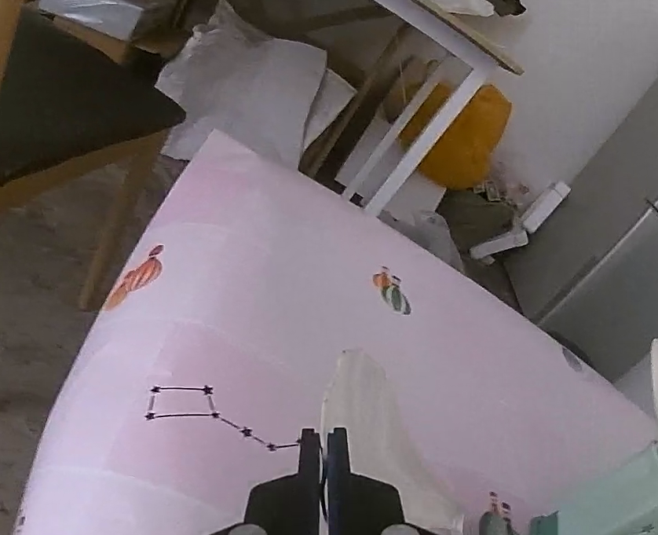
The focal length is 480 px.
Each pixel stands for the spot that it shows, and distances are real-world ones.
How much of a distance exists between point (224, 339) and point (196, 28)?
1.132 meters

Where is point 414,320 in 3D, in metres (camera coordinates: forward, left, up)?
(0.393, -0.071, -0.043)

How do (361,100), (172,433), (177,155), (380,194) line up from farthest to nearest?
1. (361,100)
2. (177,155)
3. (380,194)
4. (172,433)

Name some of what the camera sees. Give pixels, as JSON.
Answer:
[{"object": "paddle", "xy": [377, 430]}]

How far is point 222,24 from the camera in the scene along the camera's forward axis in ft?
4.174

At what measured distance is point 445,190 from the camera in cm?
177.6

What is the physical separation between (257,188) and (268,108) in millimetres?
1082

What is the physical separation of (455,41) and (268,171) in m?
0.558

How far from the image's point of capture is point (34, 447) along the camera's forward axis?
1.814 ft

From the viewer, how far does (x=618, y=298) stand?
1.744 m

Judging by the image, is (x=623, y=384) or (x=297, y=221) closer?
(x=297, y=221)

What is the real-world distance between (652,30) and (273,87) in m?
1.790

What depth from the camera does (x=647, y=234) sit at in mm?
1584

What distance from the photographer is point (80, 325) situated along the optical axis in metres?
0.760

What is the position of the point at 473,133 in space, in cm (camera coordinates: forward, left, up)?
(168.2, -53.0, 50.5)

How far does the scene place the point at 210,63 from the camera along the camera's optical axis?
3.976ft

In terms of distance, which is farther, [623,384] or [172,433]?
[623,384]

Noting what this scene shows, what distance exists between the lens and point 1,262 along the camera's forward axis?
2.433 ft
